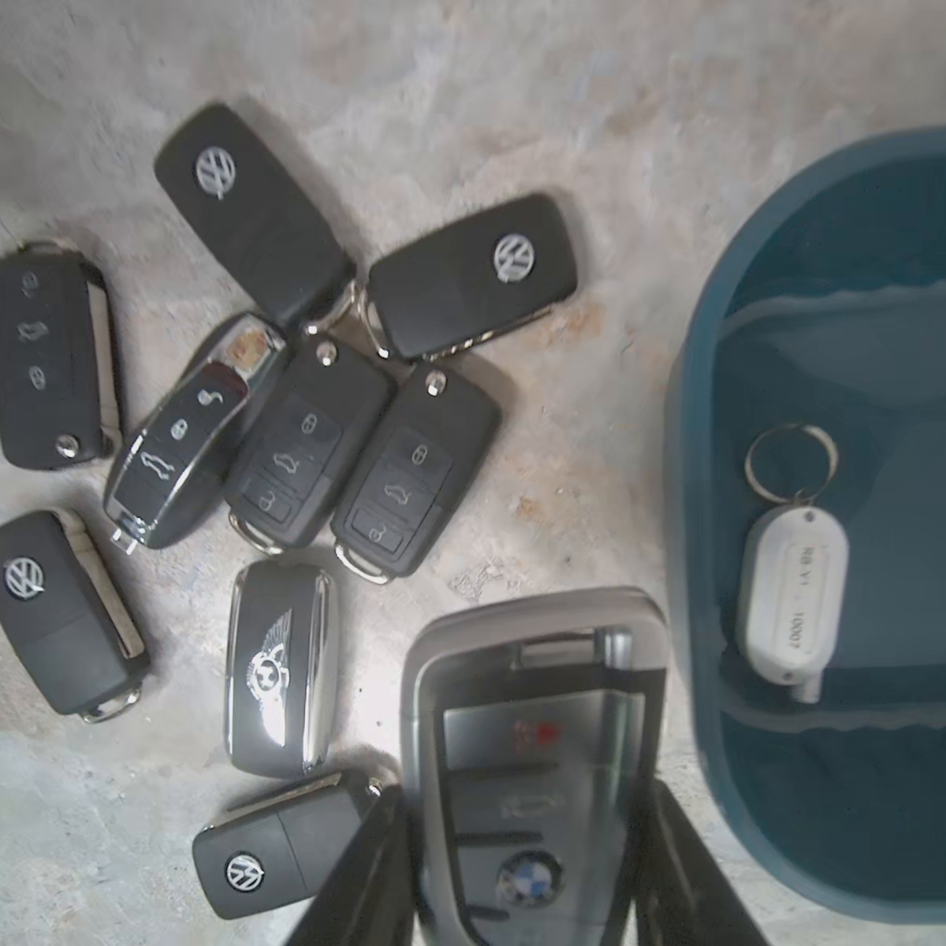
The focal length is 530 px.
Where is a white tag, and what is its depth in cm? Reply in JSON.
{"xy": [796, 543], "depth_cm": 16.9}
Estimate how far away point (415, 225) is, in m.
0.184
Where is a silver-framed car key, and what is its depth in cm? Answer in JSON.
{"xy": [165, 481], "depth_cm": 17.2}
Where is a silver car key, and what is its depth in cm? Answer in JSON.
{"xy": [281, 642], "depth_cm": 17.5}
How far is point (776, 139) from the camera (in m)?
0.179
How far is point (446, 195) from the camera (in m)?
0.183
